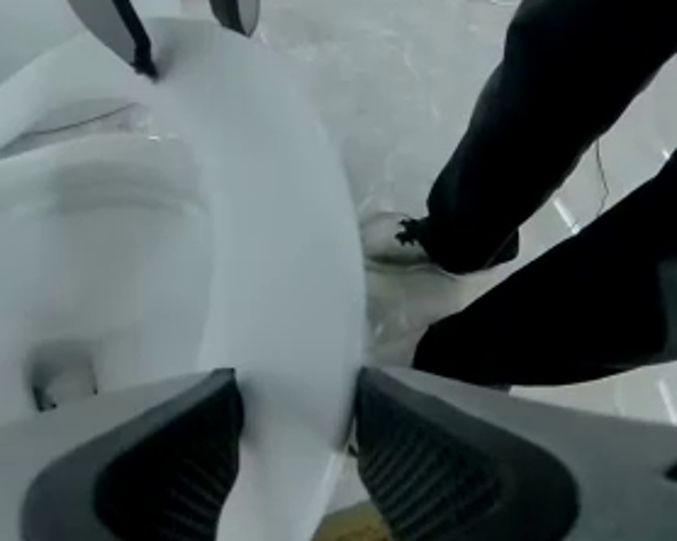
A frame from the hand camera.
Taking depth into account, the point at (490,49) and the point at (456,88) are 26.6 centimeters apart.
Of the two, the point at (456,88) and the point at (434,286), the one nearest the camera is the point at (434,286).
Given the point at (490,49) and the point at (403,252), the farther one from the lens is the point at (490,49).
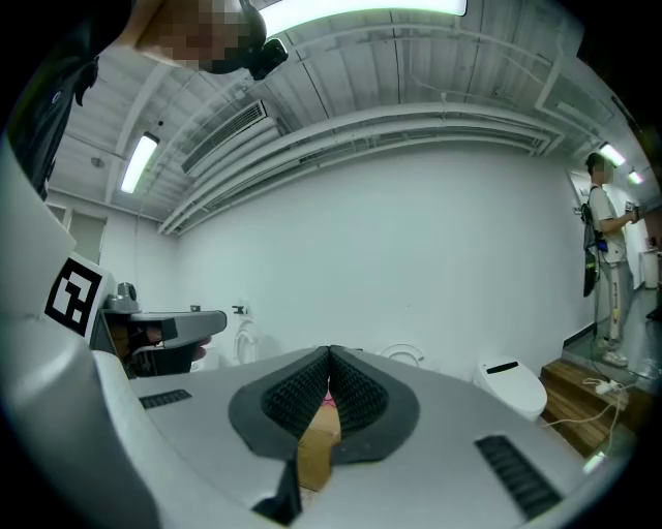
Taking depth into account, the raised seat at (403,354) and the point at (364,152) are 183.2 centimeters apart.
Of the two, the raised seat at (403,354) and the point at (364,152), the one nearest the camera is the raised seat at (403,354).
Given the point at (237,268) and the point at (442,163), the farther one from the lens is the point at (237,268).
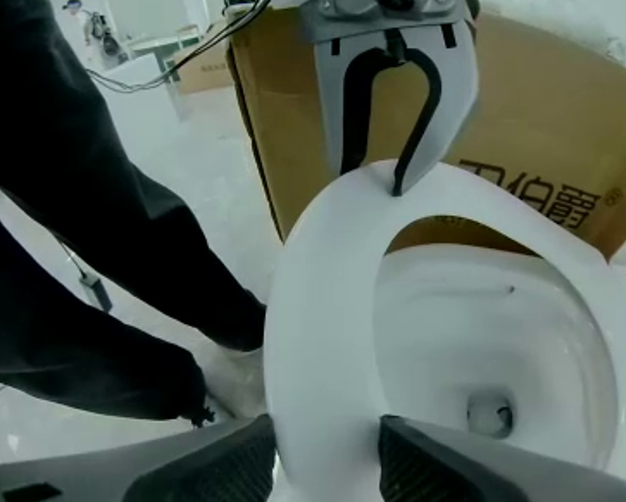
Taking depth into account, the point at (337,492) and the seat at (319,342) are 6.9 centimeters apart.
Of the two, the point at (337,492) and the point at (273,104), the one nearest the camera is the point at (337,492).
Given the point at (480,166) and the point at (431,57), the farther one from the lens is the point at (480,166).
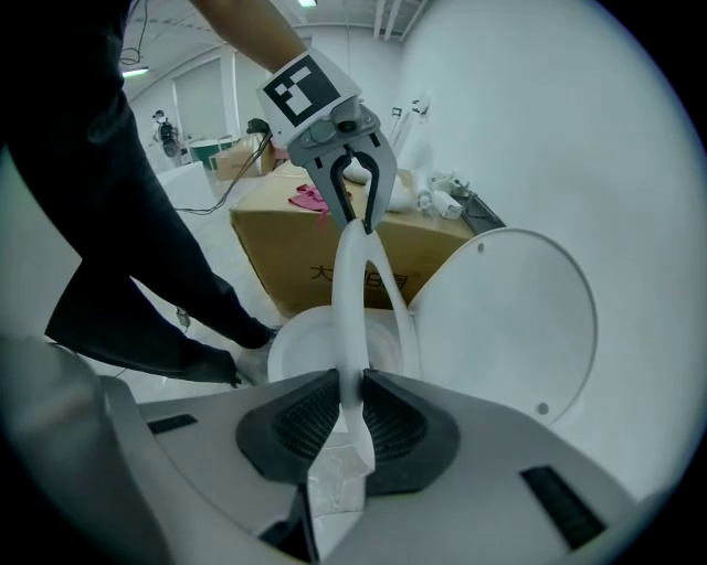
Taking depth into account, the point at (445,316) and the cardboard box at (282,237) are 45.6 centimeters apart.
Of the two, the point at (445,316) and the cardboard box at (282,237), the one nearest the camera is the point at (445,316).
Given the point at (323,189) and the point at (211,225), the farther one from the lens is the point at (211,225).
